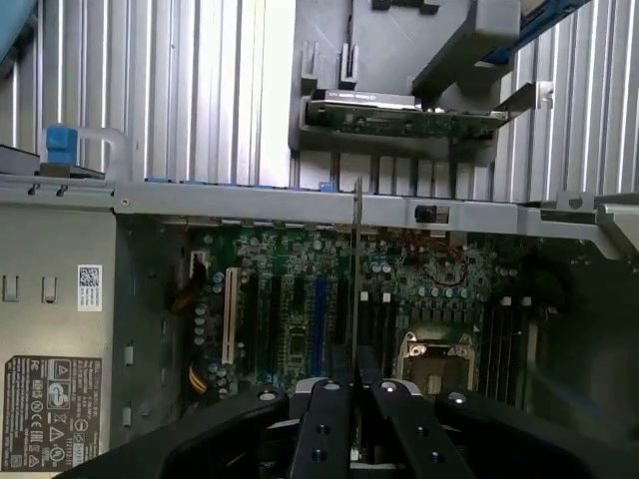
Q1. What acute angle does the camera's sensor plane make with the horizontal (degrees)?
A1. 5°

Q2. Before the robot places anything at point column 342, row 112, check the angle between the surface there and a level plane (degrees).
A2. 83°

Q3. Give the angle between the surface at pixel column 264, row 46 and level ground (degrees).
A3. 0°

